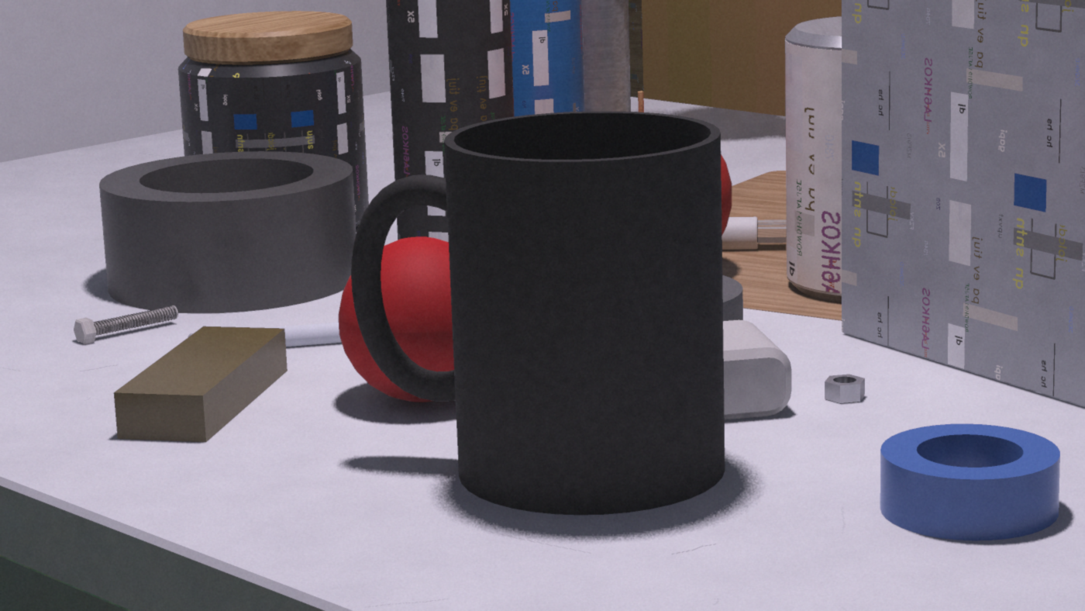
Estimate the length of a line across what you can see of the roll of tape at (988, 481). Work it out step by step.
Actual size ~ 5.3 cm
Edges: (880, 481), (1059, 481)
Size in the image = 1059 - 880 = 179 px
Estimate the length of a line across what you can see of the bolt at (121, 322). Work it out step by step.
Actual size ~ 4.5 cm
Edges: (74, 333), (177, 310)
Size in the image = sqrt((177 - 74)**2 + (333 - 310)**2) = 106 px
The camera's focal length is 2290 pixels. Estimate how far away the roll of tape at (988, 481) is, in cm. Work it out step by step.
Depth = focal length * actual size / size in the image = 2290 * 5.3 / 179 = 67.8 cm
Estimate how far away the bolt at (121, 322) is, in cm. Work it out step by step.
Depth = focal length * actual size / size in the image = 2290 * 4.5 / 106 = 97.2 cm
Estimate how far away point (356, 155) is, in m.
1.09
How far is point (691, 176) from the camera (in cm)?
69.4
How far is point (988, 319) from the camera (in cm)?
82.6
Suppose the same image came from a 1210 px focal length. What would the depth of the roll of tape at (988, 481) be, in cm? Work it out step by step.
Depth = focal length * actual size / size in the image = 1210 * 5.3 / 179 = 35.8 cm
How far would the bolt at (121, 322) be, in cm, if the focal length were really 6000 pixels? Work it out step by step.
Depth = focal length * actual size / size in the image = 6000 * 4.5 / 106 = 254.7 cm
